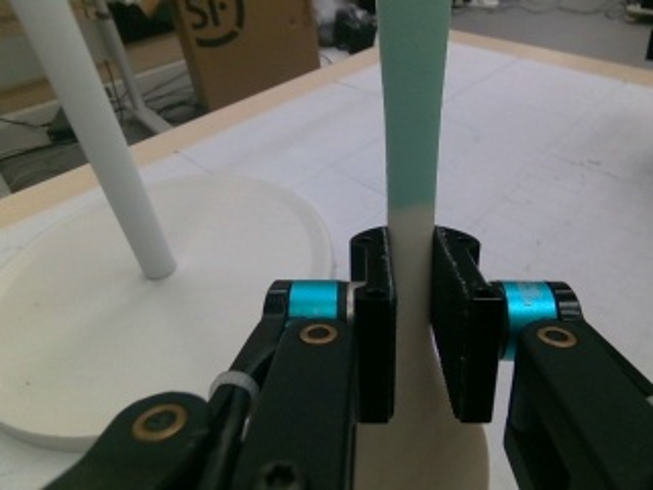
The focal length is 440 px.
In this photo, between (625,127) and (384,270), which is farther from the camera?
(625,127)

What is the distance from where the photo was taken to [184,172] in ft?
1.260

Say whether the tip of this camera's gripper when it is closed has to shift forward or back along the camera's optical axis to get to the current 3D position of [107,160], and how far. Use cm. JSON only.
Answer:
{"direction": "forward", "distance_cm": 11.2}

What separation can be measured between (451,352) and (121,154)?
20.1 centimetres

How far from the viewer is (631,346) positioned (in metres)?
0.214

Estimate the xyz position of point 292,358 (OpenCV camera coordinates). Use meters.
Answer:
(-0.005, 0.016, 0.065)

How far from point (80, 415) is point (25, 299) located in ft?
0.331

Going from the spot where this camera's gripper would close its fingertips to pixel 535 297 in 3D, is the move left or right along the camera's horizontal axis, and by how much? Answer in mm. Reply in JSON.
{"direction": "right", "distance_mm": 18}

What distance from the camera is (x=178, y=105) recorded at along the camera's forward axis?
2.118 metres

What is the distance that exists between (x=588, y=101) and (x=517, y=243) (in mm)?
248

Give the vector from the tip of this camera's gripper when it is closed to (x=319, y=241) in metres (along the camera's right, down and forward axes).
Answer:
(-0.024, -0.009, 0.173)

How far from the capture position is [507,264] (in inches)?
10.50

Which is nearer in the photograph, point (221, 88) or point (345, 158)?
point (345, 158)

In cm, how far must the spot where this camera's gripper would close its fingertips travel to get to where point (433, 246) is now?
1.8

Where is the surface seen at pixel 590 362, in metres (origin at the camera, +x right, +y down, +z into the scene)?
(0.038, 0.017, 0.060)

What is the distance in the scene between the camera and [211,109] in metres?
1.829

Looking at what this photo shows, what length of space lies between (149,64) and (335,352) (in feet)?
8.709

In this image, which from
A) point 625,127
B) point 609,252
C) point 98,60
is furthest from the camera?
point 98,60

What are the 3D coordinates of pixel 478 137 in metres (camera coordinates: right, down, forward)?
(0.136, -0.096, 0.385)

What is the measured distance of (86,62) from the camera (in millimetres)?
200

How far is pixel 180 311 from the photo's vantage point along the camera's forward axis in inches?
9.98

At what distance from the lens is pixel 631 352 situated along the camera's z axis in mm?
211

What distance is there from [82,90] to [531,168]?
0.305m

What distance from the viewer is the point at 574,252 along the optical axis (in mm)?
268

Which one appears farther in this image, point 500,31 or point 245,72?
point 500,31

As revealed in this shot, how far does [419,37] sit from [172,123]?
2058mm

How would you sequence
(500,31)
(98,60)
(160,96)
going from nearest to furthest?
(98,60), (160,96), (500,31)
